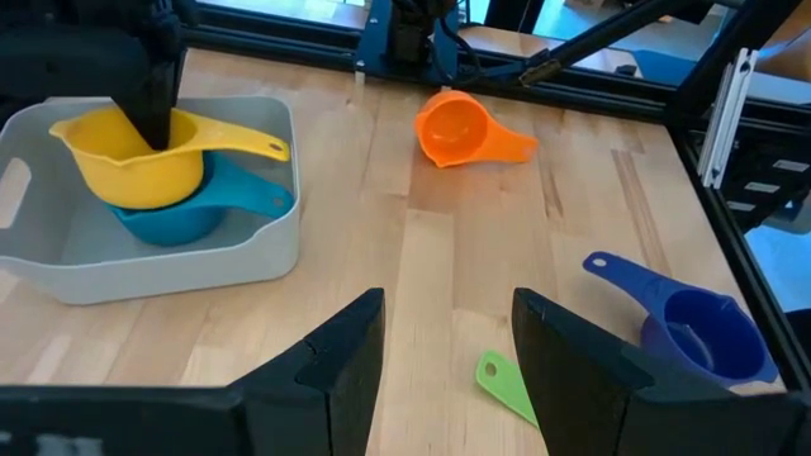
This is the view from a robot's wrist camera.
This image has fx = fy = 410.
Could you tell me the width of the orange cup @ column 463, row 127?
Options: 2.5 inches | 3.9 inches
2.5 inches

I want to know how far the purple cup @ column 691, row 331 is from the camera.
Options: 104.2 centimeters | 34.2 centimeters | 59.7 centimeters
34.2 centimeters

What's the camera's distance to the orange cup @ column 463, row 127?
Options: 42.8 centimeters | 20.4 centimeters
42.8 centimeters

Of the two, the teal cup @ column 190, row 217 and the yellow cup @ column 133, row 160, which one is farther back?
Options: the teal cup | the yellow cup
the teal cup

